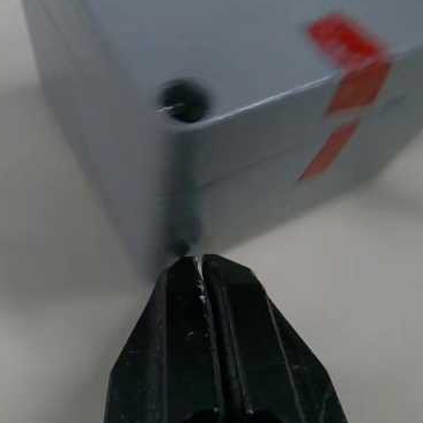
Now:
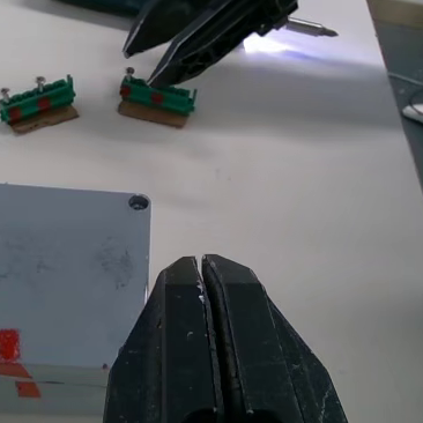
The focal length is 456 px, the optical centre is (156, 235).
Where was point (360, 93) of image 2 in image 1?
out of view
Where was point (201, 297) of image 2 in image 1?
on the gripper
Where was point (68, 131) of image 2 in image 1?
out of view
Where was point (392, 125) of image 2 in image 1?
out of view
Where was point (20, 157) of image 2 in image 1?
out of view
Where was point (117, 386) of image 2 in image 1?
on the gripper
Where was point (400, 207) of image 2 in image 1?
out of view
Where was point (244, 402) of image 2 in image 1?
on the gripper
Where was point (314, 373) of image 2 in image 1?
on the gripper
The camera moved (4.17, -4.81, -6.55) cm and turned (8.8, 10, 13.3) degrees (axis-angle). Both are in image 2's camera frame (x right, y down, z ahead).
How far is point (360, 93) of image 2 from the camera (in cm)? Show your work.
Same point in image 1: out of view, so can't triangulate
Depth ≈ 34.5 cm
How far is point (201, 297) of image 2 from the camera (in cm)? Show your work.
Same point in image 1: it moves with the camera, so can't triangulate
Depth ≈ 7.5 cm
